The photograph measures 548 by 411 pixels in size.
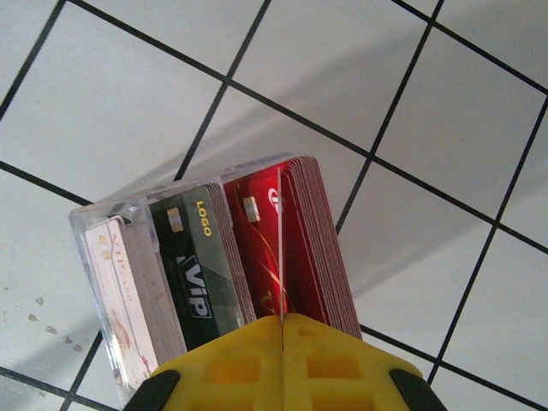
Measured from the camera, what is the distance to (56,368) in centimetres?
18.5

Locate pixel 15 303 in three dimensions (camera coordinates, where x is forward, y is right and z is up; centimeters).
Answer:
(18.3, -14.1, -5.1)

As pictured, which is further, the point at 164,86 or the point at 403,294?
the point at 403,294

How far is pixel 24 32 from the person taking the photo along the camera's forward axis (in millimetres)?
184

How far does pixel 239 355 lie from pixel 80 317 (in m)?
0.157

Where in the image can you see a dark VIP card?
[193,265]

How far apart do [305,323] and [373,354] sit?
0.79 inches

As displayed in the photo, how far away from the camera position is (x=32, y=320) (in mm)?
184

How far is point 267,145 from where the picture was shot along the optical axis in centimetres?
20.4

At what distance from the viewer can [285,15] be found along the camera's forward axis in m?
0.206

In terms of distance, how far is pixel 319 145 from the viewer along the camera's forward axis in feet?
0.686

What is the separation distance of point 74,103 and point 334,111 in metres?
0.151

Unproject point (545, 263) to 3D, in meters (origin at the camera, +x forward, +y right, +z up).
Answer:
(0.233, 0.189, -0.038)

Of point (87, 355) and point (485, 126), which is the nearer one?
point (87, 355)

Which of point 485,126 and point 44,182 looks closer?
point 44,182

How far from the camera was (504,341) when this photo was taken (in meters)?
0.228

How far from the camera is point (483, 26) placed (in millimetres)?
227

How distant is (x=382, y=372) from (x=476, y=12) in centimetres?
25.9
